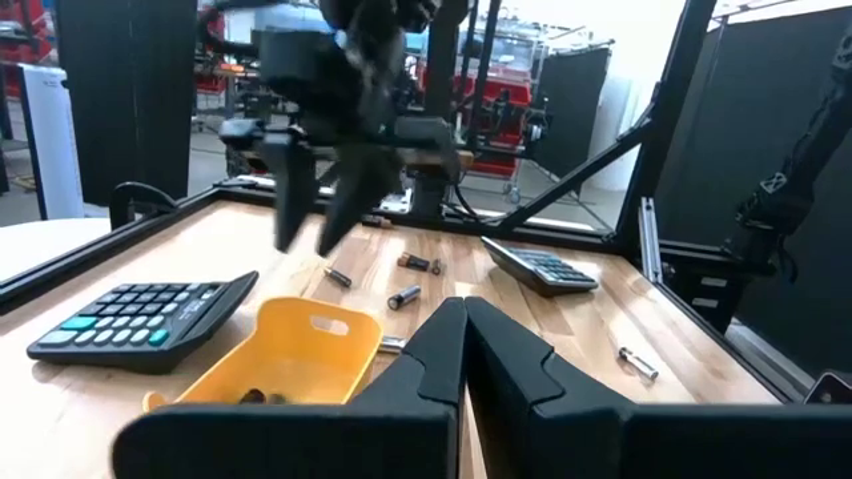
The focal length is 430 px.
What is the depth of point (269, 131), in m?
0.324
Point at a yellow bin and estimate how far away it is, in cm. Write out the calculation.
Pixel: (302, 358)
Edge pixels: (278, 392), (279, 298)
Size in the image = √((279 − 278)² + (392 − 298)²) = 94 px
Real size ≈ 7.5 cm
Depth = focal length × real size ÷ size in the image = 430 × 7.5 ÷ 94 = 34.3 cm
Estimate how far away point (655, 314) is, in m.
0.571
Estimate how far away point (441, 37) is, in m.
0.622
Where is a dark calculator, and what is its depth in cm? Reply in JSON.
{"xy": [149, 321], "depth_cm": 35.5}
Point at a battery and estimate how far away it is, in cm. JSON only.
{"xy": [409, 293], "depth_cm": 50.6}
